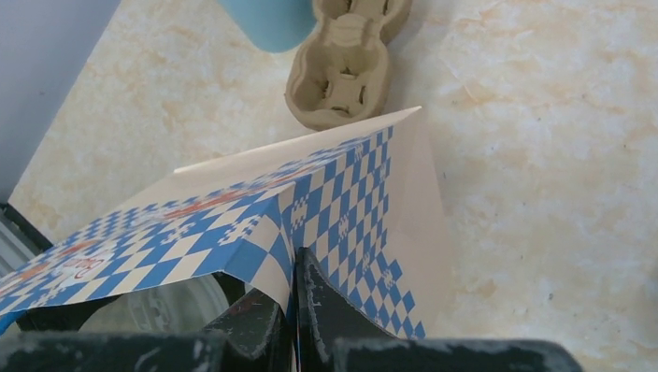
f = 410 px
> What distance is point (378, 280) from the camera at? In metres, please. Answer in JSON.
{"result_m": 0.211}
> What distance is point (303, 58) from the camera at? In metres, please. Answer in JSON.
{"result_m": 0.448}
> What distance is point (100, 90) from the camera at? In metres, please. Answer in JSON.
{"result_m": 0.619}
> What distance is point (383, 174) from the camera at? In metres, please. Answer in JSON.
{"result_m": 0.224}
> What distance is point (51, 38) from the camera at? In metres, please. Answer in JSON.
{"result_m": 0.634}
